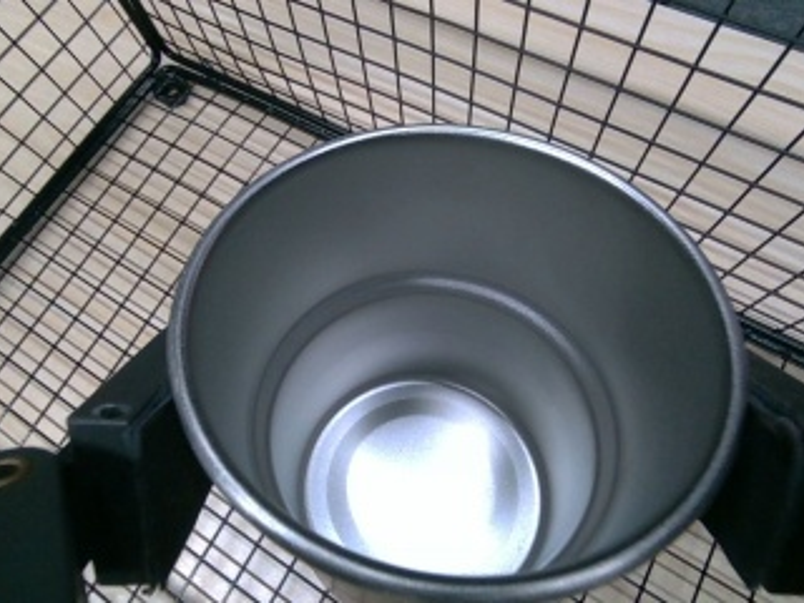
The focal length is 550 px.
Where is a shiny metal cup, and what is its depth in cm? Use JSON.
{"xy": [458, 353], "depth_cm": 12.1}
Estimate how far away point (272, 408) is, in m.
0.104
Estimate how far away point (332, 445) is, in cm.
12.1
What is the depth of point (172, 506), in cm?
6.6
